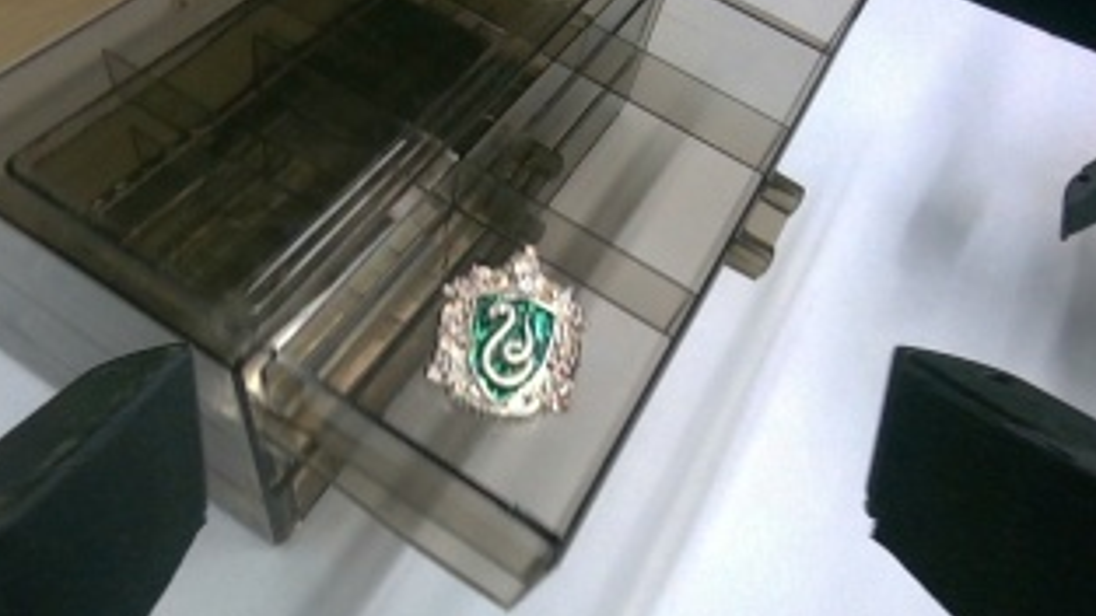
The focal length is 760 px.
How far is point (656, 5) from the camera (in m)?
0.281
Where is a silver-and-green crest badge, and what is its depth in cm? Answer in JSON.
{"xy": [509, 334], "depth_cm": 17.0}
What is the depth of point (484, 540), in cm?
13.8
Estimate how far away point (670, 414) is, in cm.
26.4
